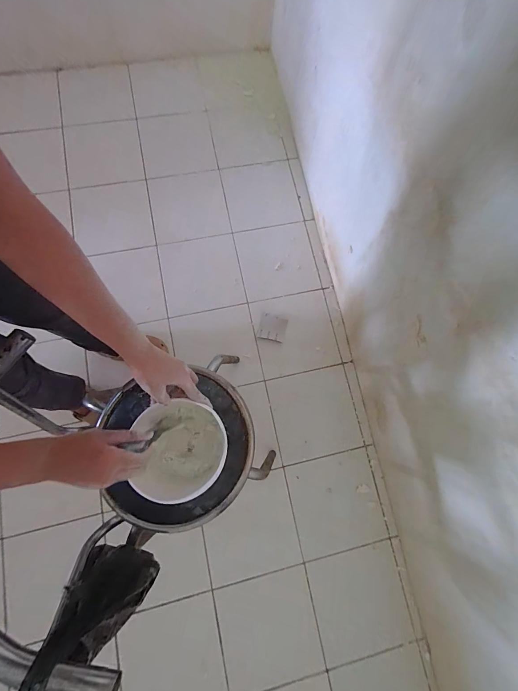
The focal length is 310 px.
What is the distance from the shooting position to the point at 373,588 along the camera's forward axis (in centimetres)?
133.3

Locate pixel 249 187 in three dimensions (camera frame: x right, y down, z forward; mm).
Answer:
(-42, -726, 1388)

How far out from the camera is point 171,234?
145.8 centimetres

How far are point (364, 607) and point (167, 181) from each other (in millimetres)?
1984

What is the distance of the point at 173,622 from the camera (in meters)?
1.22

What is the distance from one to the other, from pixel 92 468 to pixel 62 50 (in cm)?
198.5

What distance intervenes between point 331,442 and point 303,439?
106mm

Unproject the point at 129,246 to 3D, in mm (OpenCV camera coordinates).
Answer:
(-536, -419, 1303)

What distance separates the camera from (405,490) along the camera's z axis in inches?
40.54

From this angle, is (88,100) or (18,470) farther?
(88,100)

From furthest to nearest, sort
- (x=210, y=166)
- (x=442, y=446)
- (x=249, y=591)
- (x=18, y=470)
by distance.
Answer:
(x=210, y=166)
(x=249, y=591)
(x=442, y=446)
(x=18, y=470)

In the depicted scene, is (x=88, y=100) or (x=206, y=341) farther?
(x=88, y=100)

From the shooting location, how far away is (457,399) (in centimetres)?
63.4

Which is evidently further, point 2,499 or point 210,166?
point 210,166

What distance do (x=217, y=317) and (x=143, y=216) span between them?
565 millimetres

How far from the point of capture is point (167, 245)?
4.302 feet

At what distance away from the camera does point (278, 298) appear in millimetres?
1247

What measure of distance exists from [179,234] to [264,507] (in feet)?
3.96

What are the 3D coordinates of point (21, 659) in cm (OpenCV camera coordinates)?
(-28.9, 38.1, 41.6)

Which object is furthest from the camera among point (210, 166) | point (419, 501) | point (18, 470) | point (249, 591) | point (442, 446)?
point (210, 166)

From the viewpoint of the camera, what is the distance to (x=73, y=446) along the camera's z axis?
43.2cm

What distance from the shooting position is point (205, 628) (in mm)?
1196

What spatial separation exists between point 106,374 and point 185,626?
0.96 metres
